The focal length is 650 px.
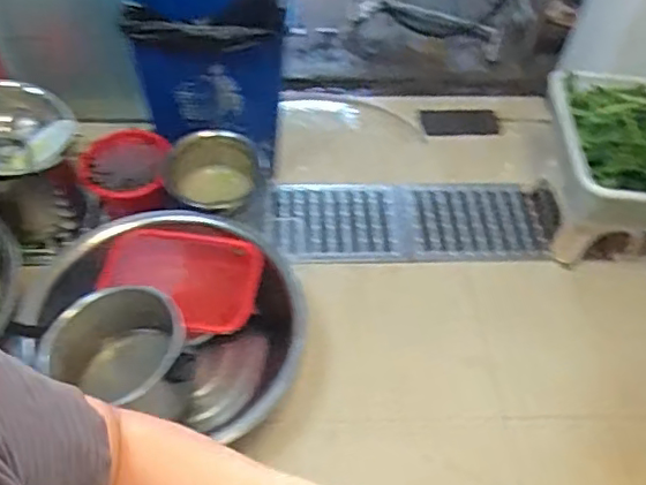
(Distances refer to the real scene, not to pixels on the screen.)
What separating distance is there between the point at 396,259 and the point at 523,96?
0.955m

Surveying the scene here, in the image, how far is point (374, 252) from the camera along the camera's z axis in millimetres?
1903

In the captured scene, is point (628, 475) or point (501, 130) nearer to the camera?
point (628, 475)

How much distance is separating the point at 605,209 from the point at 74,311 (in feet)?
4.337

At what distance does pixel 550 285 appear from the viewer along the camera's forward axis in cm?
181.3

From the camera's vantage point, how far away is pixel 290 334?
1.440m

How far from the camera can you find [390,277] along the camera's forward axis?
185.7cm

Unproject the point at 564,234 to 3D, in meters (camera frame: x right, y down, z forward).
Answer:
(0.658, -0.023, 1.825)

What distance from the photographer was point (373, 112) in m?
2.290

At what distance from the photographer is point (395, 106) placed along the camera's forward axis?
2282mm

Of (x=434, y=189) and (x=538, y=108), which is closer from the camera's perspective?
(x=434, y=189)

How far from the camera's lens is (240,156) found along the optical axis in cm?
181.4

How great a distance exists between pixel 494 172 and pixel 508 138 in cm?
12.7

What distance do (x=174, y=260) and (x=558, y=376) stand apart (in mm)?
1001

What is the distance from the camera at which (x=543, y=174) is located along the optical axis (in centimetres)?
208.8

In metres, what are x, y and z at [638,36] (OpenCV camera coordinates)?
(0.904, -0.594, 1.915)

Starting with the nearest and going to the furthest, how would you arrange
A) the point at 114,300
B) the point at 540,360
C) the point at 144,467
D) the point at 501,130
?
1. the point at 144,467
2. the point at 114,300
3. the point at 540,360
4. the point at 501,130

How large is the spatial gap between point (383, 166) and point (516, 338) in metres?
0.765

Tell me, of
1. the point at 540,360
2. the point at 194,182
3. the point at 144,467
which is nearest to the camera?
the point at 144,467

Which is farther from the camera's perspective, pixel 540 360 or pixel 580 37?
pixel 580 37

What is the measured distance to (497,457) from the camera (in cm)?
158.0

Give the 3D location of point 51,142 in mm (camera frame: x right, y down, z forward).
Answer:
(-720, -266, 1684)

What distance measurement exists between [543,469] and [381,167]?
3.569ft
